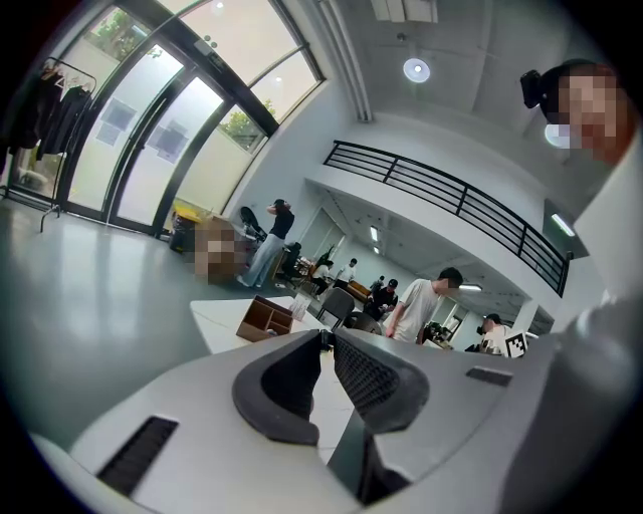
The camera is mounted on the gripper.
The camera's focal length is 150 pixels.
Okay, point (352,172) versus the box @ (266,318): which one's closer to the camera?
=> the box @ (266,318)
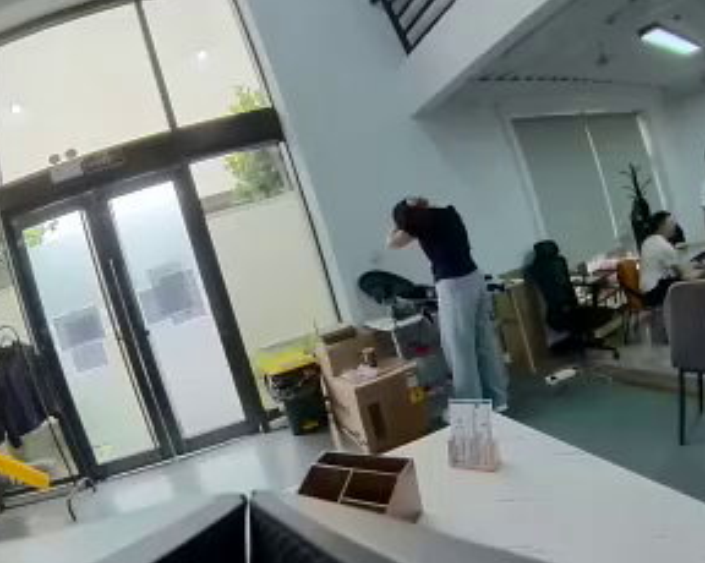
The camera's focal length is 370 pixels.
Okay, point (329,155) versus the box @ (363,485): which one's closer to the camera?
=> the box @ (363,485)
